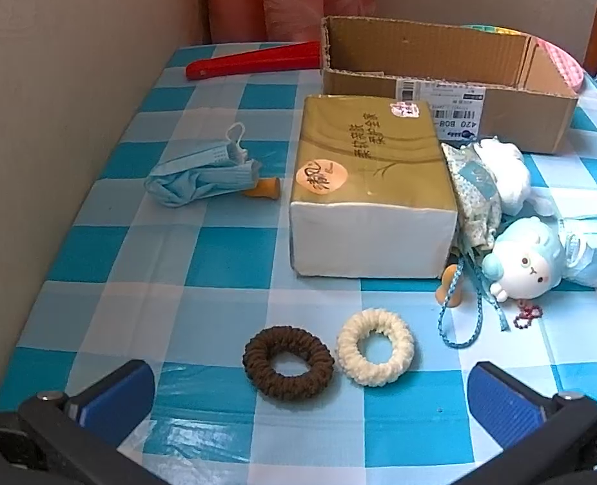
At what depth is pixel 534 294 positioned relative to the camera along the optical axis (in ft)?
0.875

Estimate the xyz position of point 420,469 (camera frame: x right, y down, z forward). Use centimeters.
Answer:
(5.9, 11.1, 21.2)

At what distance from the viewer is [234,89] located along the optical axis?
1.636 feet

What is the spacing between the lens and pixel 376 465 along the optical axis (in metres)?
0.215

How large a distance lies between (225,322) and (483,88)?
0.898 ft

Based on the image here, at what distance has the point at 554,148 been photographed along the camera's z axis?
1.303 feet

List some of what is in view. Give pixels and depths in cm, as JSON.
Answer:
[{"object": "gold tissue pack", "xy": [372, 186], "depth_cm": 27.1}, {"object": "blue checked table", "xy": [215, 257], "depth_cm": 32.2}, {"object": "blue sheep toy", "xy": [524, 264], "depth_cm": 26.0}, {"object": "white plush", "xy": [511, 173], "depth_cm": 31.8}, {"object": "crumpled blue mask", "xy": [202, 170], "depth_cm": 33.7}, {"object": "cream scrunchie", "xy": [376, 346], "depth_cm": 26.7}]

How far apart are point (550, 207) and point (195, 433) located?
296 millimetres

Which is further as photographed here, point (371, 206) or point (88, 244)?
point (88, 244)

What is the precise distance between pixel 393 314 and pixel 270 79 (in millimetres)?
342

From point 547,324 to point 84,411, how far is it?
0.269 metres

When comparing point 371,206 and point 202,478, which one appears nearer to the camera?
point 202,478

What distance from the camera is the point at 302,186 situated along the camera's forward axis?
0.275 meters

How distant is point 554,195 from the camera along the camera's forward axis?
1.189ft

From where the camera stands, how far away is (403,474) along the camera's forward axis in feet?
0.692

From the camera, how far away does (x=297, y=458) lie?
22.0 centimetres

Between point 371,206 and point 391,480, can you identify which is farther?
point 371,206

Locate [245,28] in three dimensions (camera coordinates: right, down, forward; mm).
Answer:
(-84, -339, 705)
